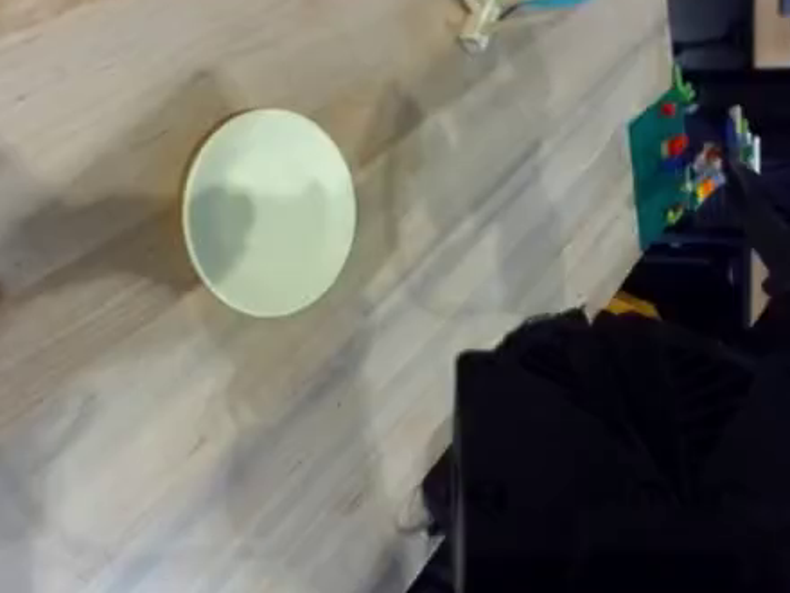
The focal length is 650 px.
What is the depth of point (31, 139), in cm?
27.2
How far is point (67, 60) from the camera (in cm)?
27.9
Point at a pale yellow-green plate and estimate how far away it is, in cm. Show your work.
Pixel: (268, 198)
Endpoints: (268, 110), (268, 315)
Apparent span = 315 - 110 = 205 px
Physical span ~ 11.2 cm
Depth = focal length * physical span / apparent span = 650 * 11.2 / 205 = 35.5 cm
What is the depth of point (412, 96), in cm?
44.8
